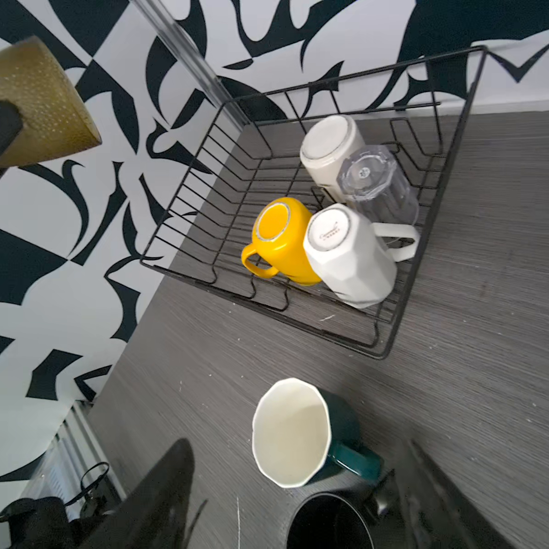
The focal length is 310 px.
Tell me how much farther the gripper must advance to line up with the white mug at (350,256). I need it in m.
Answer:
0.206
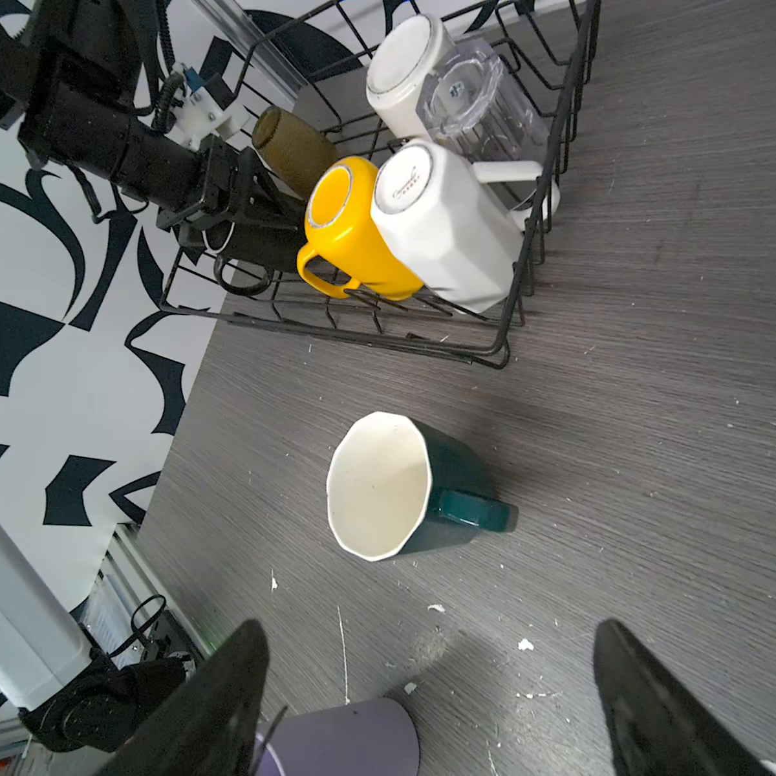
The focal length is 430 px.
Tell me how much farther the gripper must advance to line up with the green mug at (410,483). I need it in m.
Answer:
0.212
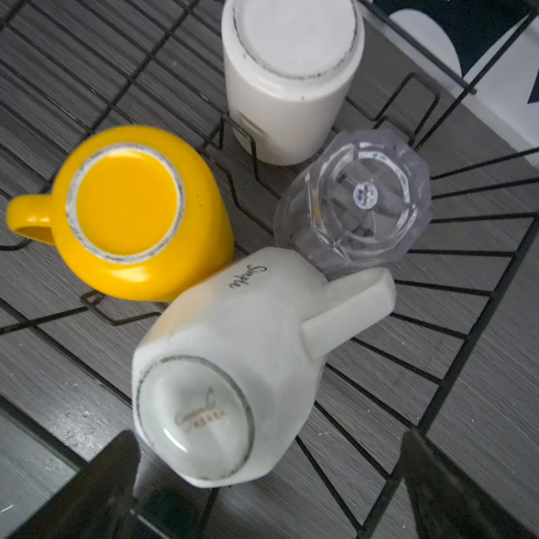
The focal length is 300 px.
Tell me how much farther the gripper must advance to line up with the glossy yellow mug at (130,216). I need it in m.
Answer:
0.063
